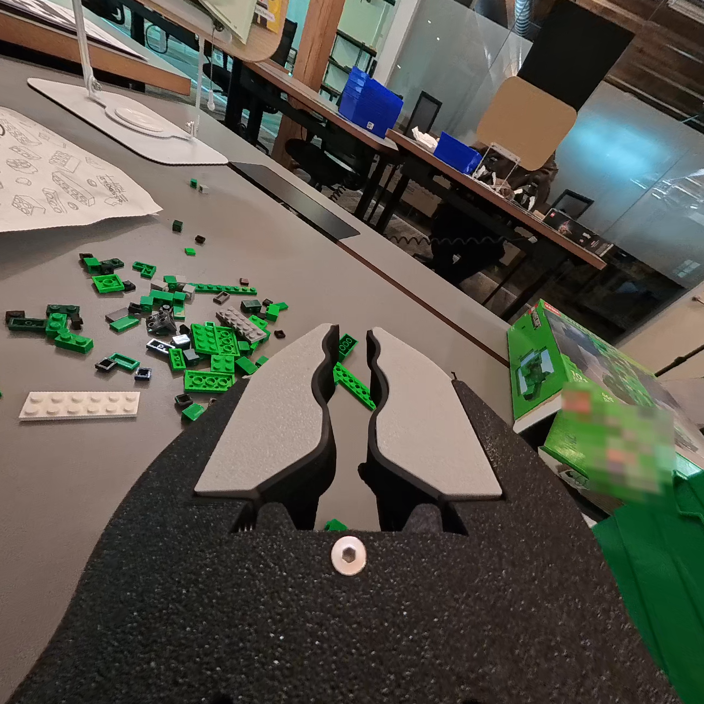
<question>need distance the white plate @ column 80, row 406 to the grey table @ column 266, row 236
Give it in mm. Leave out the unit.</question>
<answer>306</answer>
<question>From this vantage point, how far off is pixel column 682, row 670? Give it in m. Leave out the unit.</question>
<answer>0.142</answer>
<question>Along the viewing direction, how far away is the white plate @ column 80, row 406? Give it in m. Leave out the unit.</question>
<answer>0.163</answer>
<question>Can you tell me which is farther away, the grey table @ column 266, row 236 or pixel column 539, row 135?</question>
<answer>pixel column 539, row 135</answer>
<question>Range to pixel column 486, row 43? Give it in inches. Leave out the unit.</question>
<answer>110.8</answer>
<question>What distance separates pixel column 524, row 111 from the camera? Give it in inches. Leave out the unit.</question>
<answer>48.6</answer>
